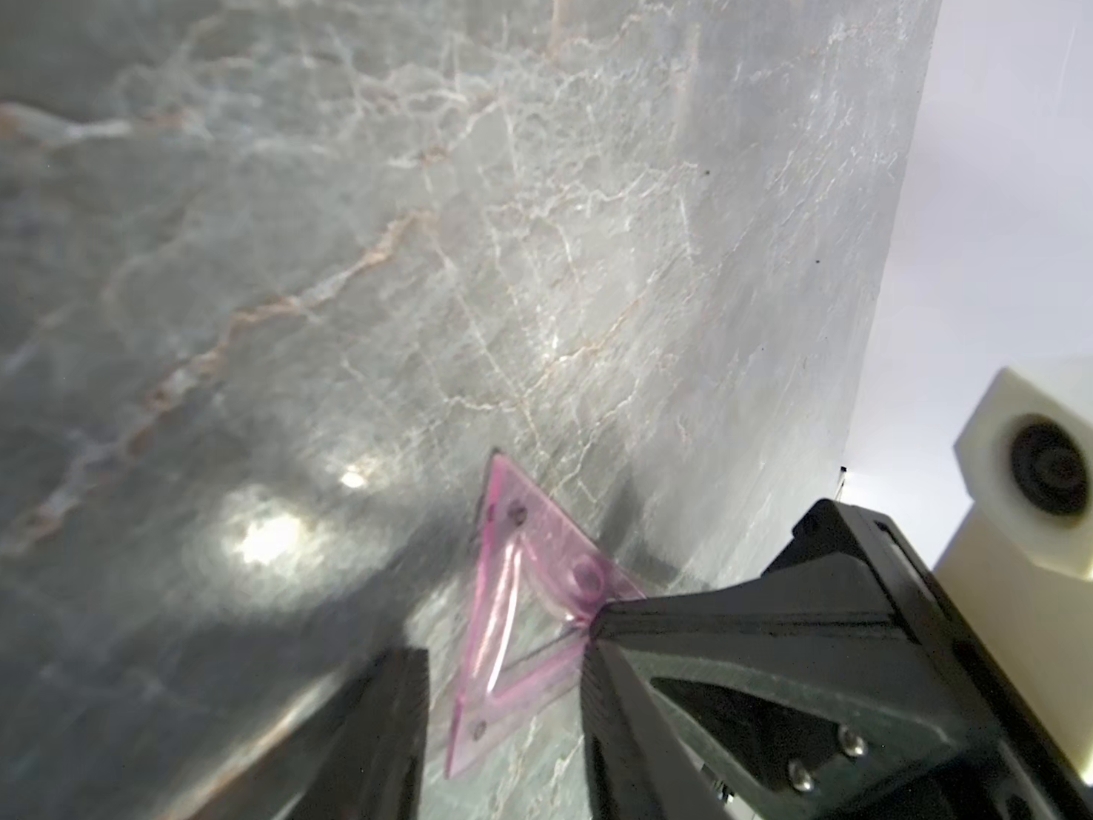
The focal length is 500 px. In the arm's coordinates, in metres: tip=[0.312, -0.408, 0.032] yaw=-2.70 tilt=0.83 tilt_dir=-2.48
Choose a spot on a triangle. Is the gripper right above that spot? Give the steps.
Triangle: at (541, 563)
Going straight down, the gripper lands at: (447, 633)
Offset right in the picture ≈ 0.030 m
Offset up in the picture ≈ 0.000 m
Picture right, in the arm's axes = (cos(yaw), sin(yaw)) = (cos(-2.70), sin(-2.70)) = (-0.904, -0.427)
Picture up, in the arm's axes = (-sin(yaw), cos(yaw)) = (0.427, -0.904)
Move = offset right × picture right + offset up × picture up = 0.030 × (-0.904, -0.427) + 0.000 × (0.427, -0.904) = (-0.027, -0.013) m
Goal = tip + move = (0.312, -0.408) + (-0.027, -0.013) = (0.285, -0.421) m
Distance to move = √((-0.027)² + (-0.013)²) = 0.030 m
Lined up (within 0.02 m)? 0.030 ≥ 0.02, so no
